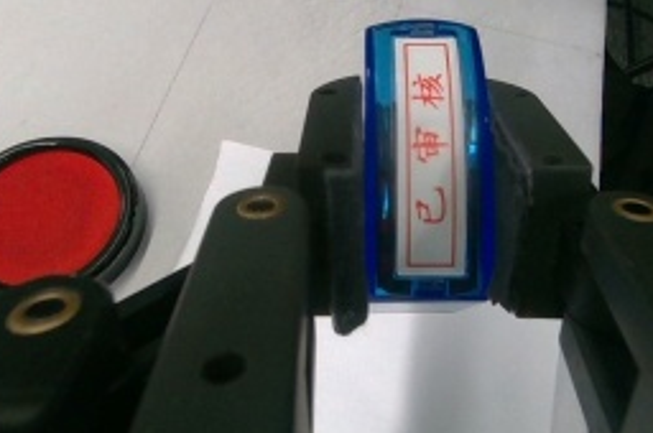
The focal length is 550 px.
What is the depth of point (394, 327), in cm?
20.7
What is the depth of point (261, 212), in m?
0.080
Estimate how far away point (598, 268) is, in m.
0.076
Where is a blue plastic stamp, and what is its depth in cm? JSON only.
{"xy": [427, 95], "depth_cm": 10.3}
